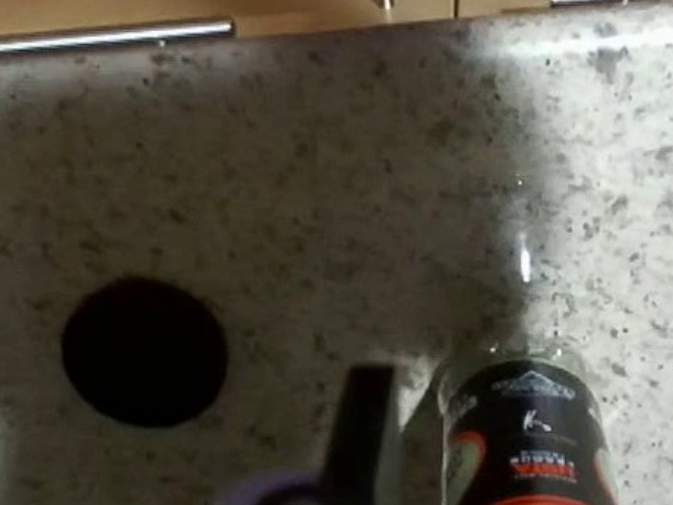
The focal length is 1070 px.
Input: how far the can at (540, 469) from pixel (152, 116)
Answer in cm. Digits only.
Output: 22.8
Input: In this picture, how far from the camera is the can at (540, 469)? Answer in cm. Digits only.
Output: 41.1
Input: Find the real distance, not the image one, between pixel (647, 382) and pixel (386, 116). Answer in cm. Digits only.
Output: 18.9
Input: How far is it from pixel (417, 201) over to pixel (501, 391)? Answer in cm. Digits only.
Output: 9.6
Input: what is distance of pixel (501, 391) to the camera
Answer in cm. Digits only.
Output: 47.2
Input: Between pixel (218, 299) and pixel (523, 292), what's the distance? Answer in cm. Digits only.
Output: 14.5
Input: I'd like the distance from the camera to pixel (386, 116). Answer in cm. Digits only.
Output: 48.2
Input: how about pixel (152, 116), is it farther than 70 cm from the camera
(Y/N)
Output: N
